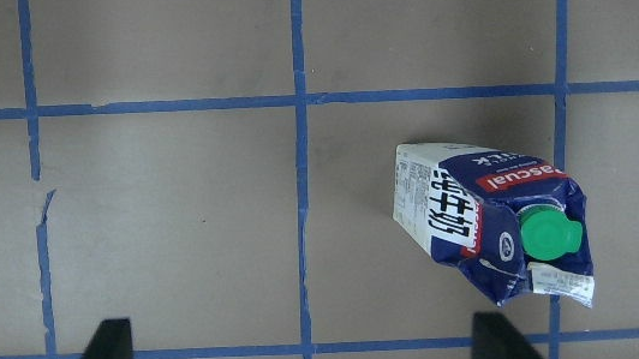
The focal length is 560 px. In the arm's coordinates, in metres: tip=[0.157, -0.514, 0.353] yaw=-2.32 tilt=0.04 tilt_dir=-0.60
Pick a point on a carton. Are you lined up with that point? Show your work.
Carton: at (490, 217)
Spot straight below the gripper: (274, 169)
Gap right in the picture ~ 0.133 m
Gap up in the picture ~ -0.011 m
Picture right, in the arm's axes = (cos(yaw), sin(yaw)) = (cos(-2.32), sin(-2.32)) = (-0.681, -0.732)
Picture up, in the arm's axes = (-sin(yaw), cos(yaw)) = (0.732, -0.681)
Move = gap right * picture right + gap up * picture up = 0.133 * (-0.681, -0.732) + (-0.011) * (0.732, -0.681) = (-0.099, -0.090) m
Goal = tip + move = (0.157, -0.514) + (-0.099, -0.090) = (0.058, -0.604) m
Length of the move = sqrt((-0.099)**2 + (-0.090)**2) = 0.134 m
Lined up (within 0.02 m)? 0.134 >= 0.02, so no
